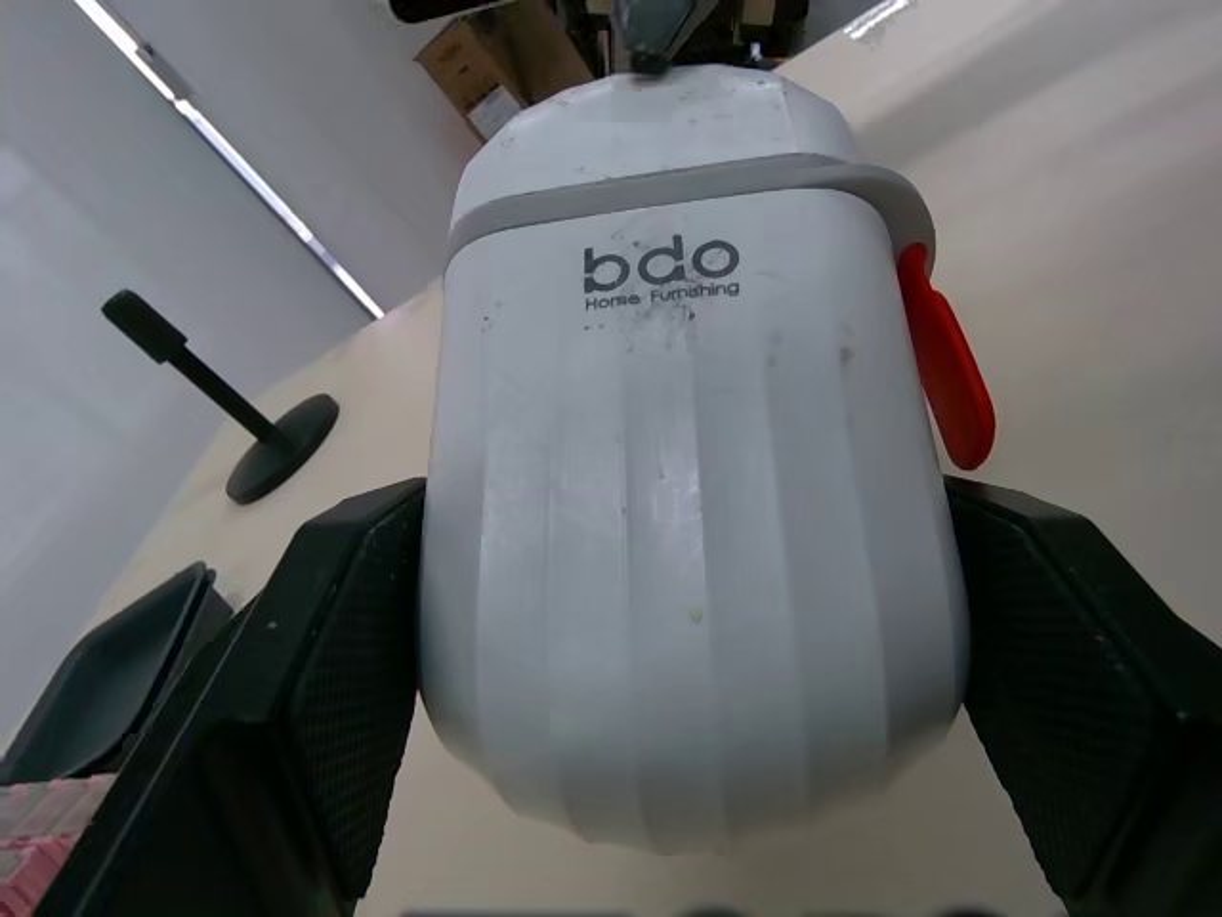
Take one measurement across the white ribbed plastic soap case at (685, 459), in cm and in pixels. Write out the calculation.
Real span ~ 5.7 cm
Edge pixels: (429, 480), (933, 440)
Span in pixels = sqrt((933 - 429)**2 + (480 - 440)**2) = 506 px
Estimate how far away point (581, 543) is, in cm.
7.5
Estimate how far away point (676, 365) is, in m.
0.08
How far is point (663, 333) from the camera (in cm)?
8.5
